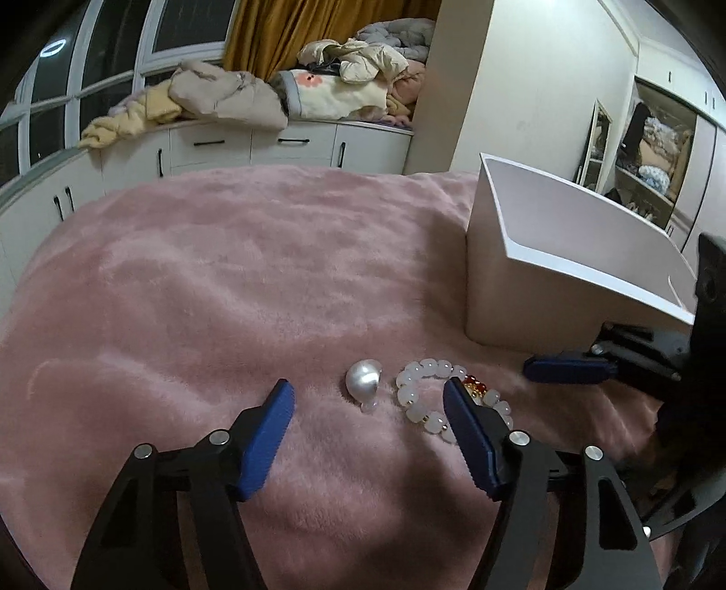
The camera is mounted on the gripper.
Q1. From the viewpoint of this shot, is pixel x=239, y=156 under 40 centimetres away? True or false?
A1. false

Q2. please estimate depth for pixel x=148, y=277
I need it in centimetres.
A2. 12.5 centimetres

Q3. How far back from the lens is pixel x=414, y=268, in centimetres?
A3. 20.8 centimetres

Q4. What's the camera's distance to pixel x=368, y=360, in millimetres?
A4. 137 millimetres

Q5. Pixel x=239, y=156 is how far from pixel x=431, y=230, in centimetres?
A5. 104.4 centimetres

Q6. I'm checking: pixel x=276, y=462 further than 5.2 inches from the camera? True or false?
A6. false

